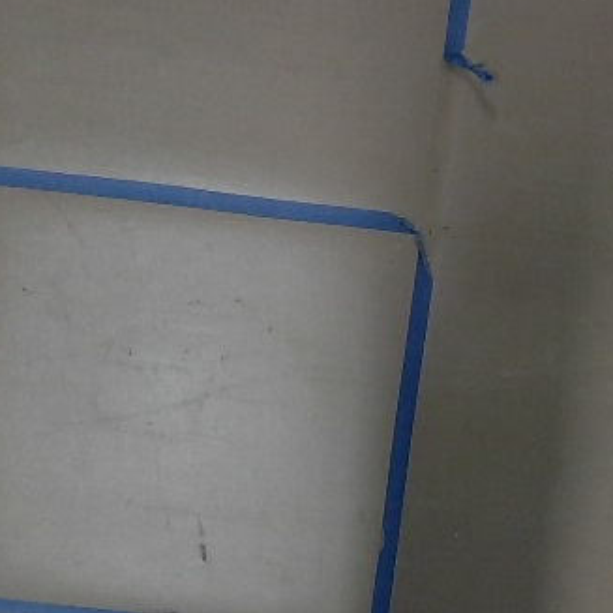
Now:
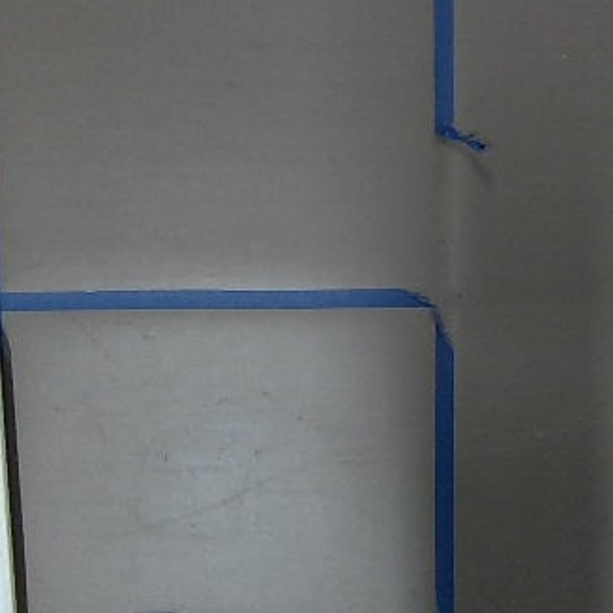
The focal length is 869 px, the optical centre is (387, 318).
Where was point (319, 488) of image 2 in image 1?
[282, 401]
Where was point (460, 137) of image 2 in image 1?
[468, 66]
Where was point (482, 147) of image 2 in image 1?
[489, 78]
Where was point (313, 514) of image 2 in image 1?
[273, 426]
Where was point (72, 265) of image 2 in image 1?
[56, 144]
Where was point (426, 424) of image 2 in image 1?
[396, 351]
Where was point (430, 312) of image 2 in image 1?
[414, 239]
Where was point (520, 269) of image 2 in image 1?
[509, 207]
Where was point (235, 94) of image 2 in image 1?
out of view
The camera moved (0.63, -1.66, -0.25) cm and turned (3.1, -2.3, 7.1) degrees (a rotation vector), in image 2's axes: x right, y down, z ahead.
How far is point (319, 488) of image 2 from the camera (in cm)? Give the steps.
In image 1: (282, 401)
Lens distortion: small
Corrected for the turn = (282, 401) rotated by (-3.1, 2.3, -7.1) degrees = (331, 458)
Shift in y = 458 - 488 = -30 px
Pixels from centre = 458 - 318 = 140 px
Depth = (focal length * move down - pixels from centre * move ahead) / shift = (869 * (-1.66) - 140 * (-0.25)) / (-30) = (-1442.54 - (-35)) / (-30) = -1407.54 / (-30) = 46.9 cm
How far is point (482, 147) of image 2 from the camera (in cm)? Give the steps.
In image 1: (489, 78)
Lens distortion: small
Corrected for the turn = (489, 78) rotated by (-3.1, 2.3, -7.1) degrees = (495, 114)
Shift in y = 114 - 147 = -33 px
Pixels from centre = 114 - 318 = -204 px
Depth = (focal length * move down - pixels from centre * move ahead) / shift = (869 * (-1.66) - (-204) * (-0.25)) / (-33) = (-1442.54 - 51) / (-33) = -1493.54 / (-33) = 45.3 cm
